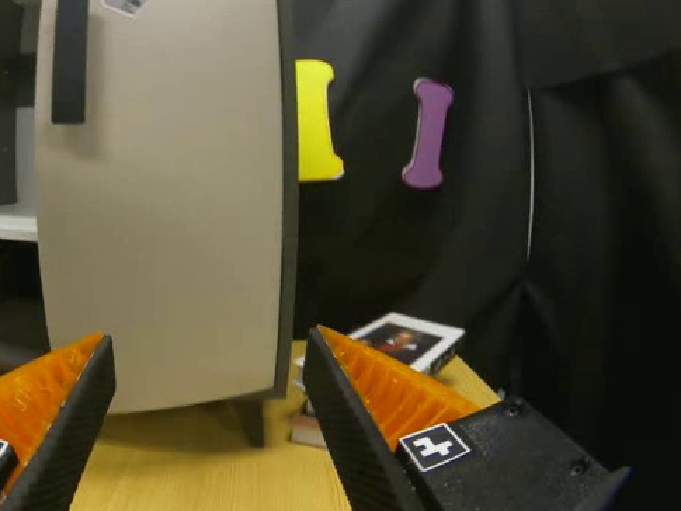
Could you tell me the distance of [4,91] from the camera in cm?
50.2

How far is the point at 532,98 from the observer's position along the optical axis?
990 mm

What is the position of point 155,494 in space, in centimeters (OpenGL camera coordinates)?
(-16.1, -30.7, -35.4)

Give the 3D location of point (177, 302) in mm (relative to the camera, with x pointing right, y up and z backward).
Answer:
(-140, -49, -353)

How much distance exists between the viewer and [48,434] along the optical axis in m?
0.08

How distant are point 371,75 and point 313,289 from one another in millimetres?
582

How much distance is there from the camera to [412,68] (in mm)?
918

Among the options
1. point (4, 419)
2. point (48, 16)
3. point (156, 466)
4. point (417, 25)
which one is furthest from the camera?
point (417, 25)

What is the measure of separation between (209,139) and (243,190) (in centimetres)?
5.8

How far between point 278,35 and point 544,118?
35.45 inches

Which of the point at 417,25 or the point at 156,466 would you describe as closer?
the point at 156,466

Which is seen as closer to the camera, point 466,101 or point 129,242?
point 129,242

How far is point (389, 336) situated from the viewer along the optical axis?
0.64 metres

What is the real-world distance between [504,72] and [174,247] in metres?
1.03

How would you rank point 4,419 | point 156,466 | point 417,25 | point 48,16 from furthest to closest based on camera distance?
1. point 417,25
2. point 156,466
3. point 48,16
4. point 4,419

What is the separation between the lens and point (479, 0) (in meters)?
0.91

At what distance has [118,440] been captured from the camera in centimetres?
43.5

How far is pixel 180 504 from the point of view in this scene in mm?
346

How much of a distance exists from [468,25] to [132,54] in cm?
95.9

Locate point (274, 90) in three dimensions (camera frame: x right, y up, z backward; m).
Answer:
(-0.054, 0.168, -0.357)

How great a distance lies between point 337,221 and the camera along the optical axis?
979 millimetres

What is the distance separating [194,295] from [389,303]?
30.97 inches

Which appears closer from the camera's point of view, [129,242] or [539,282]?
[129,242]
